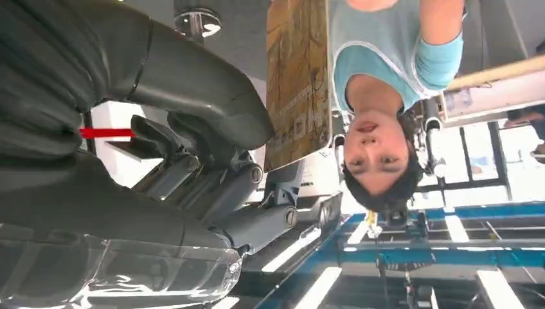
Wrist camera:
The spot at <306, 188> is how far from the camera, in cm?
789.4 centimetres
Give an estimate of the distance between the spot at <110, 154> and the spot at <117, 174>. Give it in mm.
256 millimetres
